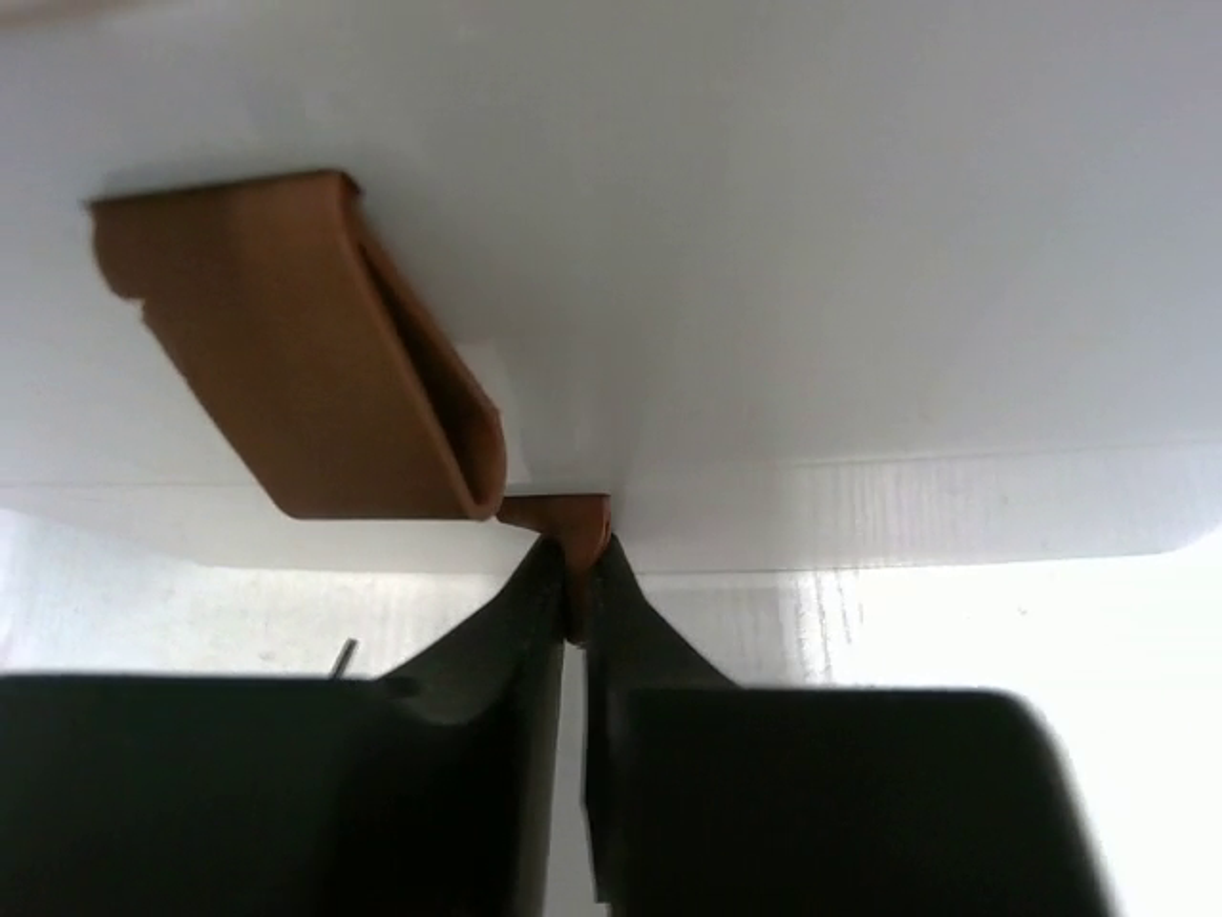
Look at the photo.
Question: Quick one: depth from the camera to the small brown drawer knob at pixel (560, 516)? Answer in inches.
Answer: From the viewpoint of this photo, the small brown drawer knob at pixel (560, 516) is 4.9 inches away.

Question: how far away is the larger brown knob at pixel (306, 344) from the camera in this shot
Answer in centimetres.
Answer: The distance between the lens and the larger brown knob at pixel (306, 344) is 5.7 centimetres.

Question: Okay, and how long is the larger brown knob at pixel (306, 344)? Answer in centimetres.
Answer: End to end, the larger brown knob at pixel (306, 344) spans about 3.3 centimetres.

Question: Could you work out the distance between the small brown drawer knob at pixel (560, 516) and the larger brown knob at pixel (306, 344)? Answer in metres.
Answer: A string stretched from the small brown drawer knob at pixel (560, 516) to the larger brown knob at pixel (306, 344) would measure 0.072 metres.

